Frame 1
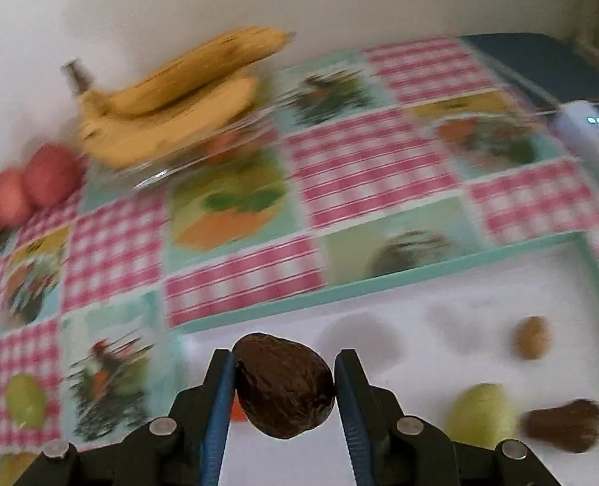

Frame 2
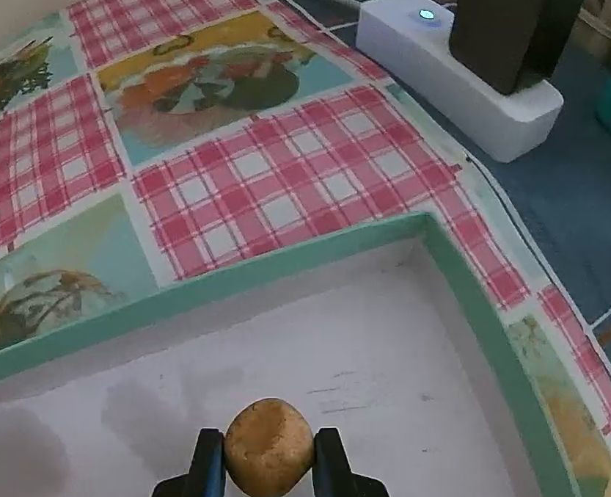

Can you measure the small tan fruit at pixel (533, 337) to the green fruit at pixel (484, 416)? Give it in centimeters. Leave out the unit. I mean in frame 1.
6.1
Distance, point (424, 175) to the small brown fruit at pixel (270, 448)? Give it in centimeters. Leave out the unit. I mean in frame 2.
12.8
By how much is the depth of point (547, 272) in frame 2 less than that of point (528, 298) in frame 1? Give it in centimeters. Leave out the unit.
3.4
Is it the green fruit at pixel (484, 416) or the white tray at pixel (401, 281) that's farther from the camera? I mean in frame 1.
white tray
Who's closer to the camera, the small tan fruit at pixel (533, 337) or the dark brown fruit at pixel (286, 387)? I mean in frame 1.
dark brown fruit
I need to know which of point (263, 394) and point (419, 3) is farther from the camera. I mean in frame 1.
point (419, 3)
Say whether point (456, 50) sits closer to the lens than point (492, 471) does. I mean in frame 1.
no
